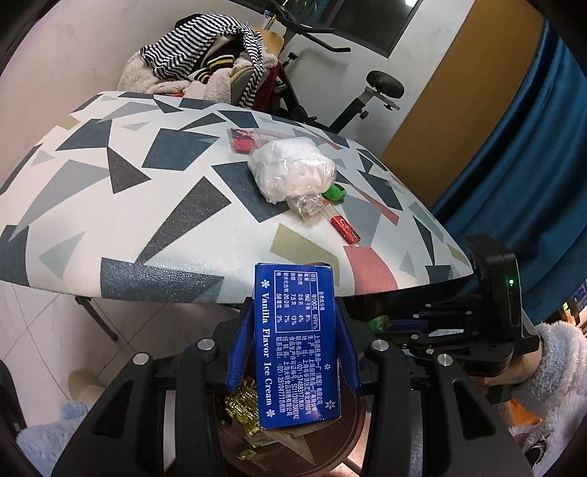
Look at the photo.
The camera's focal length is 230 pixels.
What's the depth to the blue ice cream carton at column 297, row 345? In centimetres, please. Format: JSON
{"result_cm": 9.5}
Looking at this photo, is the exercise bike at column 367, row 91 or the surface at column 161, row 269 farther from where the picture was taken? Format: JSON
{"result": "exercise bike at column 367, row 91"}
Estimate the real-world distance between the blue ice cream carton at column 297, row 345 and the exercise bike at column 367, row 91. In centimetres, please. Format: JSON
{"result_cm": 118.5}
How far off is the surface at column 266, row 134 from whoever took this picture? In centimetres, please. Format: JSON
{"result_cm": 46.2}
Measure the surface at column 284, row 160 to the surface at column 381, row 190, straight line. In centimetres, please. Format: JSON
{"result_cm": 31.8}
